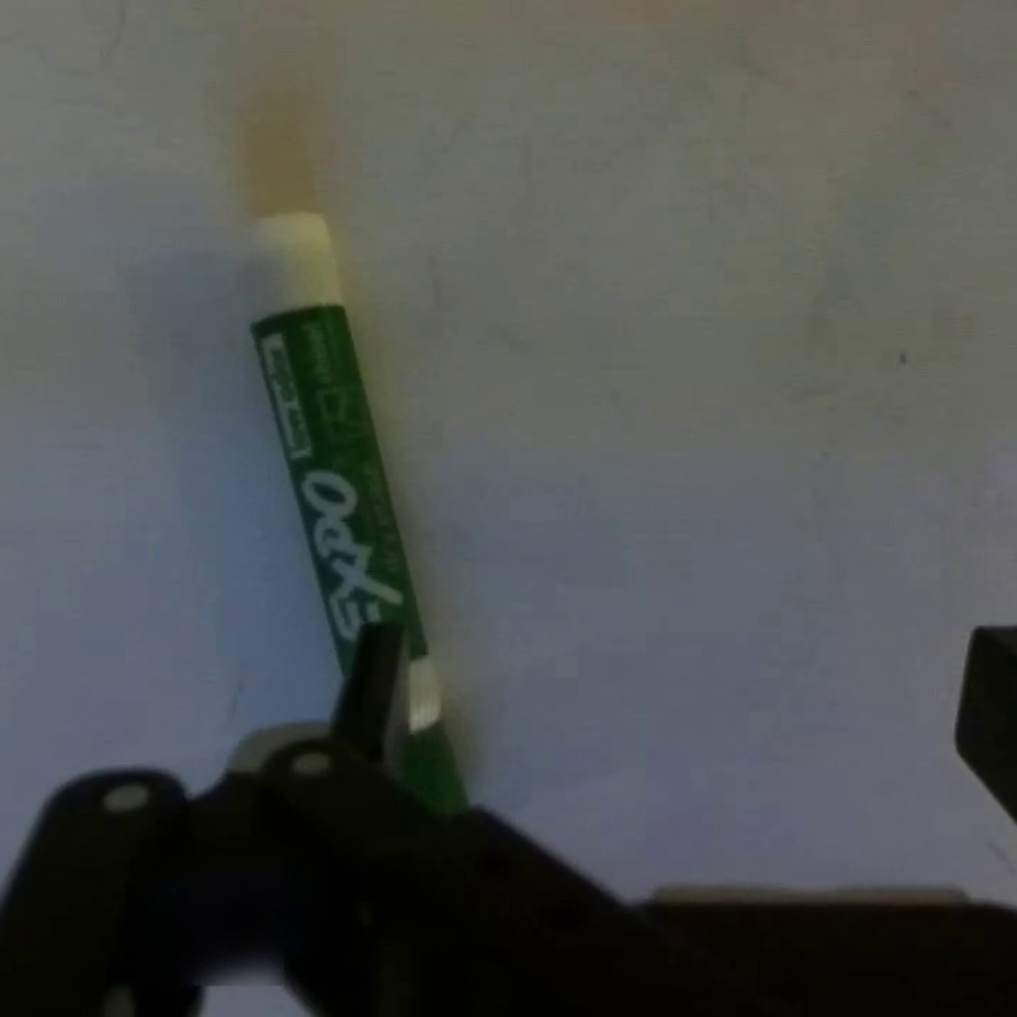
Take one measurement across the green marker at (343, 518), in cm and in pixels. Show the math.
Physical size ≈ 1.6 cm
Edges: (303, 528), (391, 507)
Size in pixels = √((391 - 303)² + (528 - 507)²) = 90 px
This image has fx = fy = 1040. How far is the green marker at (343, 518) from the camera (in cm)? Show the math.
Distance from the camera = focal length · physical size / size in pixels = 1040 · 1.6 / 90 = 18.5 cm
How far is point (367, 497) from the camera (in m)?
0.181
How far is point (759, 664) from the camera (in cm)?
19.1
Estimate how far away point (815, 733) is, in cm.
19.1
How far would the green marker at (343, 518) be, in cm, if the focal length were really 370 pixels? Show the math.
Distance from the camera = focal length · physical size / size in pixels = 370 · 1.6 / 90 = 6.6 cm
